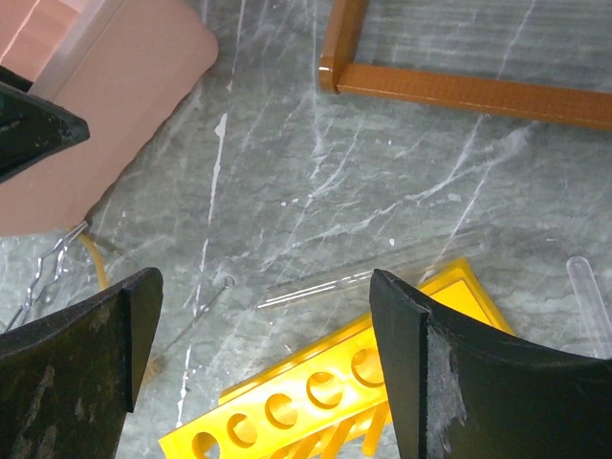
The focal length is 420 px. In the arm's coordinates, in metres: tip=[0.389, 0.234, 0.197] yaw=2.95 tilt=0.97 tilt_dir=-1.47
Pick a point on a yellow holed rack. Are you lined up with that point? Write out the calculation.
Yellow holed rack: at (311, 404)
Going straight down, the gripper lands at: (369, 260)
Offset right in the image ≈ -0.017 m
Offset up in the image ≈ -0.081 m
Image right, in the arm's axes = (cos(yaw), sin(yaw)) = (cos(2.95), sin(2.95)) = (-0.982, 0.190)
Image up, in the arm's axes = (-sin(yaw), cos(yaw)) = (-0.190, -0.982)
Move = offset right × image right + offset up × image up = -0.017 × (-0.982, 0.190) + (-0.081) × (-0.190, -0.982) = (0.032, 0.076) m
Goal = tip + move = (0.389, 0.234) + (0.032, 0.076) = (0.421, 0.310) m
Distance to move = √(0.032² + 0.076²) = 0.082 m
Lined up (within 0.02 m)? 0.082 ≥ 0.02, so no
